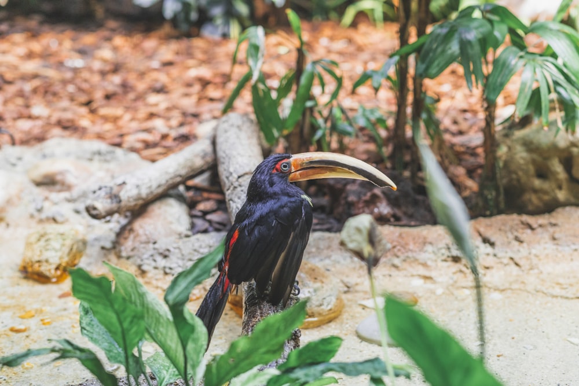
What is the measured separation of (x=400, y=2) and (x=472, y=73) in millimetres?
840

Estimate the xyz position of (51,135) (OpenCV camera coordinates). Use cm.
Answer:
(-193, -47, 440)

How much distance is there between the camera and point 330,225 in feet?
11.4

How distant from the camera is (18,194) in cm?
356

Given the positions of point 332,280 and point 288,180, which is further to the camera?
point 332,280

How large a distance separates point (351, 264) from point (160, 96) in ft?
9.24

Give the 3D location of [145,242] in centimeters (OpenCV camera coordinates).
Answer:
(-86, 29, 323)

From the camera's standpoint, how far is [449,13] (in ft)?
18.5

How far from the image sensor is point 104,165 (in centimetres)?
390

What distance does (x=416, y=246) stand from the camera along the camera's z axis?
3.14 metres

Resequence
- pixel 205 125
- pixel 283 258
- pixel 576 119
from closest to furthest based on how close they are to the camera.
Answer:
pixel 283 258 < pixel 576 119 < pixel 205 125

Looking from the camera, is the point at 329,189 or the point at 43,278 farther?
the point at 329,189

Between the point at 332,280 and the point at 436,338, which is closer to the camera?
the point at 436,338

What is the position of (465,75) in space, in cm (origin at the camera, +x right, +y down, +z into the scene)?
(86, -58, 265)

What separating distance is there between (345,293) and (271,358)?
1501 mm

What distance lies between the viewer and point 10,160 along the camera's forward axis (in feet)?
12.9

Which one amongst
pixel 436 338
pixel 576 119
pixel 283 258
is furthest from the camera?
pixel 576 119

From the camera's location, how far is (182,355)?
1597 millimetres

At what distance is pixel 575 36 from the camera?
278cm

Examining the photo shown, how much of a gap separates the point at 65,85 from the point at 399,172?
3425 millimetres

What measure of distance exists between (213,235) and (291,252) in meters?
1.12

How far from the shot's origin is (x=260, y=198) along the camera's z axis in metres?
2.33

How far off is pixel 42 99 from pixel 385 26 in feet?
13.6
